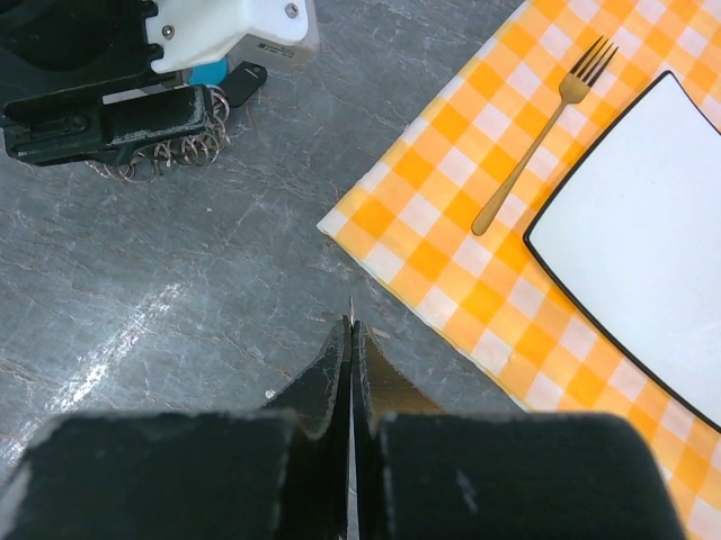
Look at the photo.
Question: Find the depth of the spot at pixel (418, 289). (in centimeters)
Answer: 31.4 cm

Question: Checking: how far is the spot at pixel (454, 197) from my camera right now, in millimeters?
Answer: 337 mm

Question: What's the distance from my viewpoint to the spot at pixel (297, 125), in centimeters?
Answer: 33.4 cm

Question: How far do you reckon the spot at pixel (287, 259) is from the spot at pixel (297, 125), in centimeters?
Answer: 10.5 cm

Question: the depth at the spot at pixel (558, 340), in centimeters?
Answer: 32.6 cm

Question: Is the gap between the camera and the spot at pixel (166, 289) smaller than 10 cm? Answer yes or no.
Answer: no

